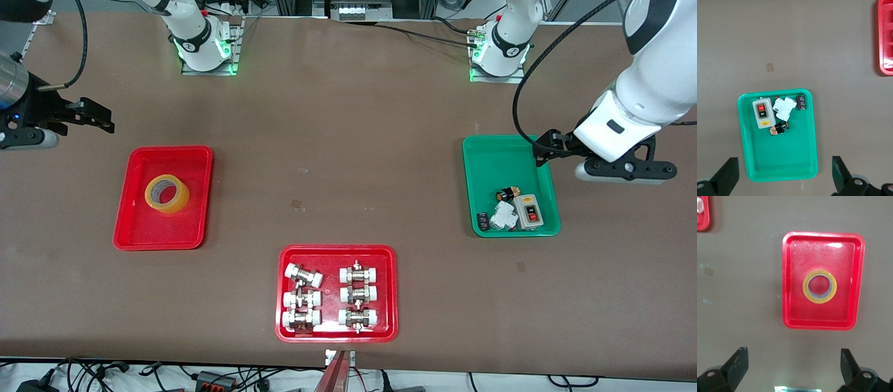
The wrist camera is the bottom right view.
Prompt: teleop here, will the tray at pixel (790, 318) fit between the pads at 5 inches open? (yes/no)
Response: No

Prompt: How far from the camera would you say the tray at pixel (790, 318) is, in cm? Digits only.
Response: 59.4

